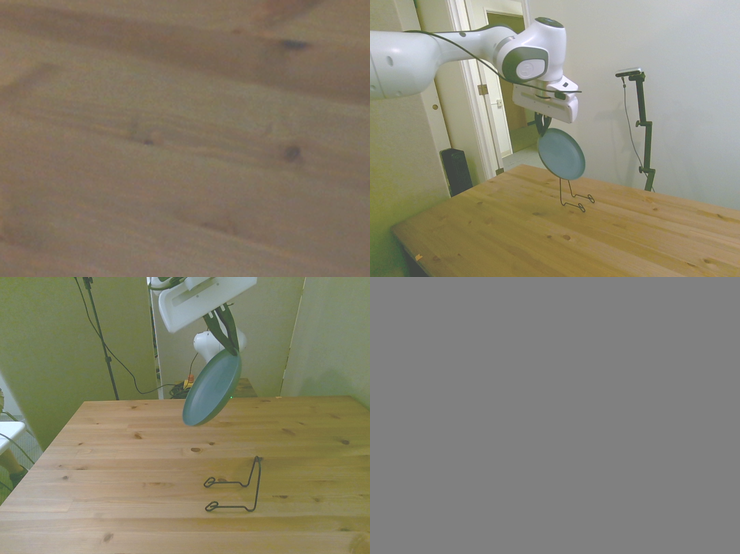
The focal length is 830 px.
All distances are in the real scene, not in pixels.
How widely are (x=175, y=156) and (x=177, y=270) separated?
0.266 ft

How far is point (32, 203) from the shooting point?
2.096 ft

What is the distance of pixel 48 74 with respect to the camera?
0.676 metres

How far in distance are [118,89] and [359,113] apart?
0.195 m

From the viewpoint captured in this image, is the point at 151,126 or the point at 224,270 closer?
the point at 224,270

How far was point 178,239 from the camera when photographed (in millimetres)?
569

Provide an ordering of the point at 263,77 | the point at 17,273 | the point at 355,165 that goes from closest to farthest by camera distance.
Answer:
the point at 355,165 < the point at 263,77 < the point at 17,273

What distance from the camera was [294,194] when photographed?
1.765ft

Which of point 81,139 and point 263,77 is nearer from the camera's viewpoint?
point 263,77

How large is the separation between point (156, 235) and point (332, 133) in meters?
0.140

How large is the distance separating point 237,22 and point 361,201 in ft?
0.563

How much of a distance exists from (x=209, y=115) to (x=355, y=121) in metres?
0.110

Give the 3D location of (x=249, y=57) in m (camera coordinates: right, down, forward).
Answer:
(0.045, -0.058, 0.590)

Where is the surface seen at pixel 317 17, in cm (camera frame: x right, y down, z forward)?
(9.3, -8.6, 57.4)

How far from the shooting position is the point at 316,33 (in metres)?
0.570

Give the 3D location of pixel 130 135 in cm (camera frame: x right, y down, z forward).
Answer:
(-4.0, -0.2, 61.7)

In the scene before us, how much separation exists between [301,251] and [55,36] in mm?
287

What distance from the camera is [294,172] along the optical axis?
54.3cm

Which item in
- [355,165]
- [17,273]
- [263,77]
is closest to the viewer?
[355,165]

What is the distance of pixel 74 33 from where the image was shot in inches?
26.69

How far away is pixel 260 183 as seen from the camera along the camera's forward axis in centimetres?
55.3

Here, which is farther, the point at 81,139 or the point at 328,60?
the point at 81,139

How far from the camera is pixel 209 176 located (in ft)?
1.880
